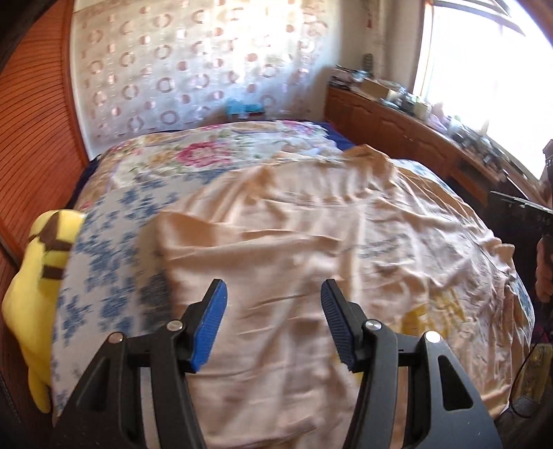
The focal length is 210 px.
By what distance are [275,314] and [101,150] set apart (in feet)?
7.302

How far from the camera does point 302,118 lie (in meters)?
1.980

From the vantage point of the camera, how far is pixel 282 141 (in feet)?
3.510

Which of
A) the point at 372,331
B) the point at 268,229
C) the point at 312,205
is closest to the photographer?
the point at 372,331

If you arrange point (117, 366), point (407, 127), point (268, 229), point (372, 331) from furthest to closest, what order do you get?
point (407, 127) → point (268, 229) → point (372, 331) → point (117, 366)

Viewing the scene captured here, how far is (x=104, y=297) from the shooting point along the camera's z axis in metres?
0.148

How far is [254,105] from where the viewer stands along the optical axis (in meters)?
1.690

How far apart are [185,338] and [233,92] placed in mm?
2012

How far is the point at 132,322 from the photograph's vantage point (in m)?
0.139

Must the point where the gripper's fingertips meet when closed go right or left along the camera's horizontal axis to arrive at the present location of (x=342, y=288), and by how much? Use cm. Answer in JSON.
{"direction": "right", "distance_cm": 5.9}

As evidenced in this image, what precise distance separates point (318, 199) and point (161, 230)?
185mm

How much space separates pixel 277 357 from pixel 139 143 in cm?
126.0

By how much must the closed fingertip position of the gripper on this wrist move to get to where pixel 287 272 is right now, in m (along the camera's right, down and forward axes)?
(0.011, 0.003, 0.052)

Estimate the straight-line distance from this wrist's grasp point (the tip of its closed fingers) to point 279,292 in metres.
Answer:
0.044

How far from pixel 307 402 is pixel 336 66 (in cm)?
239.3

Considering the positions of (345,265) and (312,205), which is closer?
(345,265)

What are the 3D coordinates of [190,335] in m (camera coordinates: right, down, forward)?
(-0.032, 0.040, 0.068)

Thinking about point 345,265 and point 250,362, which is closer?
point 250,362

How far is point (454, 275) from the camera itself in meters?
0.183

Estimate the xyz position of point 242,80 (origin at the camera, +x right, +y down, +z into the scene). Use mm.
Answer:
(-288, -1327, 1544)

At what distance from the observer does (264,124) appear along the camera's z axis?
121.6 cm

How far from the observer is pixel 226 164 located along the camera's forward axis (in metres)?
0.860

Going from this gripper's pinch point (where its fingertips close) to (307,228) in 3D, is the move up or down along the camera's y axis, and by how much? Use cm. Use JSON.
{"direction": "up", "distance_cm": 3.6}

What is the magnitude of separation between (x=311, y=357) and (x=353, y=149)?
351mm

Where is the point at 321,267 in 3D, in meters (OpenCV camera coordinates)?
(0.043, 0.035, 0.189)

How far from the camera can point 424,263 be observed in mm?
197

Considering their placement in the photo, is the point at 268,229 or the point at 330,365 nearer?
the point at 330,365
